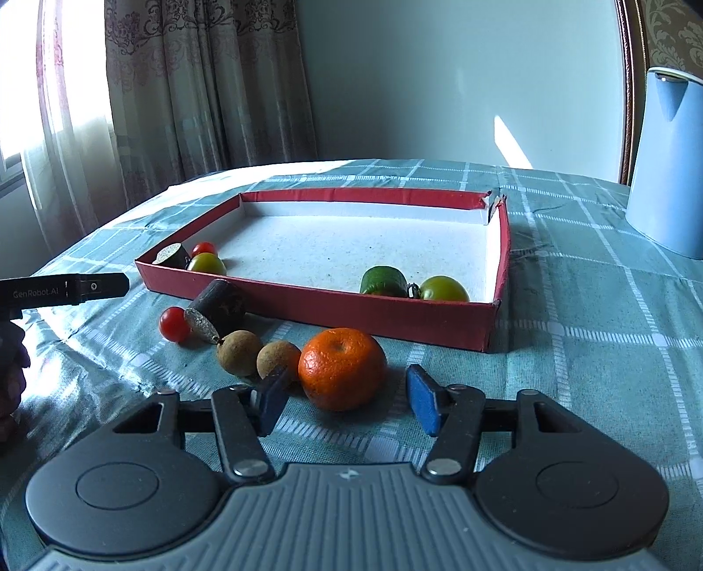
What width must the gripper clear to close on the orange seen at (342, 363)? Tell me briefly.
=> Looks like 41 mm.
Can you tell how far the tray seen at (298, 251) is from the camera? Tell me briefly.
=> About 309 mm.
